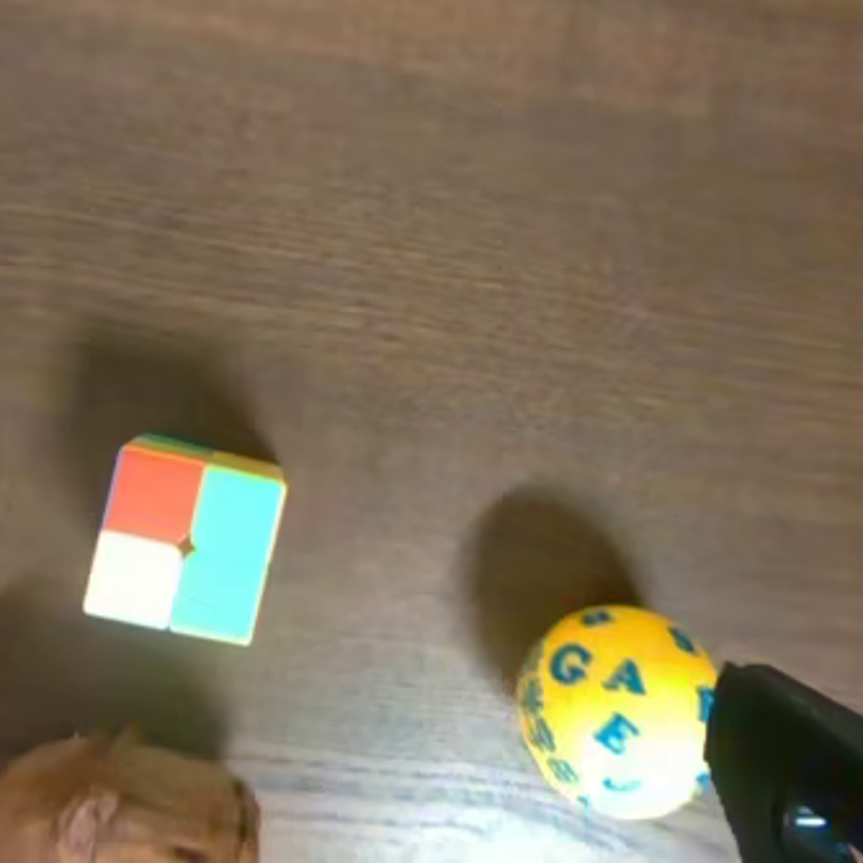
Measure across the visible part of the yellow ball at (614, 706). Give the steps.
True size ≈ 6.2 cm
Edge pixels: (607, 811), (622, 606)
Size in the image = √((622 − 607)² + (811 − 606)²) = 206 px
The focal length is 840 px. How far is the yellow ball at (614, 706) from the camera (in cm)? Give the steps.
Distance from the camera = focal length × true size ÷ size in the image = 840 × 6.2 ÷ 206 = 25.3 cm
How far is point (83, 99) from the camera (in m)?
0.287
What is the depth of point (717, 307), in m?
0.313
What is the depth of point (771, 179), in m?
0.314
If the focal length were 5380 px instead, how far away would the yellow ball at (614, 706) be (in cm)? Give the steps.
Distance from the camera = focal length × true size ÷ size in the image = 5380 × 6.2 ÷ 206 = 161.9 cm
